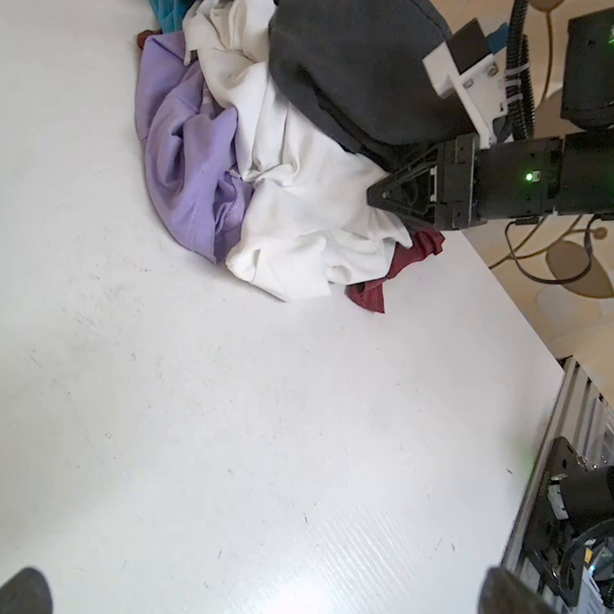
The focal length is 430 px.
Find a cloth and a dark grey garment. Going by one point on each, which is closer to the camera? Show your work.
Cloth: at (197, 191), depth ~ 34.7 cm
Dark grey garment: at (355, 30), depth ~ 39.6 cm
Depths: 34.7 < 39.6
Closer: cloth
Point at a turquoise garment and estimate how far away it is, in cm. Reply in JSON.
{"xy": [171, 0], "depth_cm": 46.4}
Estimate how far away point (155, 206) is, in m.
0.351
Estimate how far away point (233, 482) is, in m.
0.290
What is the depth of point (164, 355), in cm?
30.4
